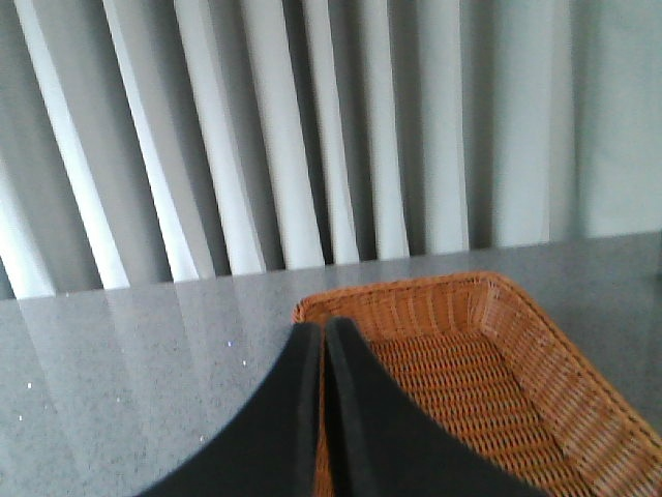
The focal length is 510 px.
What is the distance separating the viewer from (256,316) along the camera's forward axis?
0.68 metres

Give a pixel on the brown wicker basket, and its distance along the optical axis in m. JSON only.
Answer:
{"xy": [578, 361], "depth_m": 0.418}

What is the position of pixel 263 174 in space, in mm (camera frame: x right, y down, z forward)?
(-106, -79, 786)

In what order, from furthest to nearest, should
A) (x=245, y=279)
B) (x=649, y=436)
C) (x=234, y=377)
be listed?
1. (x=245, y=279)
2. (x=234, y=377)
3. (x=649, y=436)

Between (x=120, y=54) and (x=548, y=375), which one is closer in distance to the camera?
(x=548, y=375)

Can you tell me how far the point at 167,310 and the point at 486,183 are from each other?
50.8 cm

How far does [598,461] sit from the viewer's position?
0.37m

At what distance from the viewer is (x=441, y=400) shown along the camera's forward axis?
468 millimetres

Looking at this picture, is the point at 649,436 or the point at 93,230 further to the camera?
the point at 93,230

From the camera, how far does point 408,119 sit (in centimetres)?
74.3

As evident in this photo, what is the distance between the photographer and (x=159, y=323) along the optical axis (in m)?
0.69

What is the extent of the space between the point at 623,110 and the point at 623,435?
51.3cm

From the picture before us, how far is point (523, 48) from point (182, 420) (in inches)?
24.34

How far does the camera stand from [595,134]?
0.73m

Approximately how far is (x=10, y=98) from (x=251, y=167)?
0.35m

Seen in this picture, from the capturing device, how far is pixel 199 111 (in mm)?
724

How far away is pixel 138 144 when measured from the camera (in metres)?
0.77

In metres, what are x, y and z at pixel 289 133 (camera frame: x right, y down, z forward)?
(-0.061, -0.133, 0.733)
